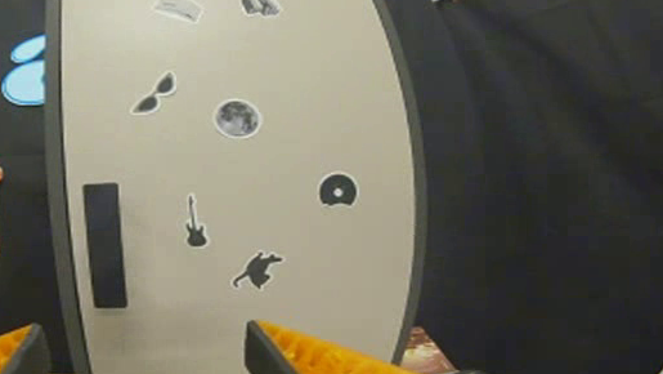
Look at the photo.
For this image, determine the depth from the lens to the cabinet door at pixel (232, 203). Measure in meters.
0.391m
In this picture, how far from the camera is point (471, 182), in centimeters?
138.8cm
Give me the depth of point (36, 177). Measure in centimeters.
73.2cm
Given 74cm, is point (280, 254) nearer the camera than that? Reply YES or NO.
YES
